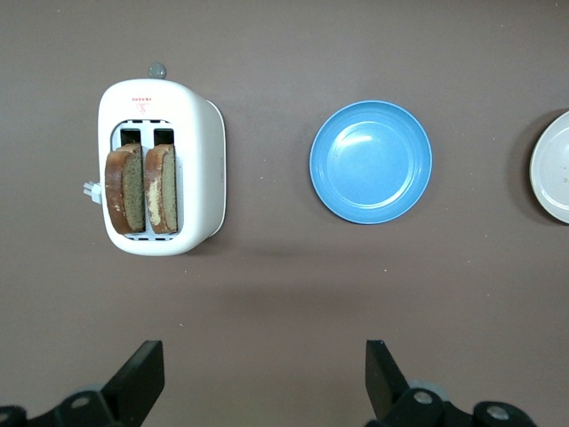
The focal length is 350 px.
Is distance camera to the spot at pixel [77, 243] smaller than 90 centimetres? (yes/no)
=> yes
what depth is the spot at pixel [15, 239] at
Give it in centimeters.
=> 60.3
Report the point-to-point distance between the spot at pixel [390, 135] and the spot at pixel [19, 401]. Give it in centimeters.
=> 83.3
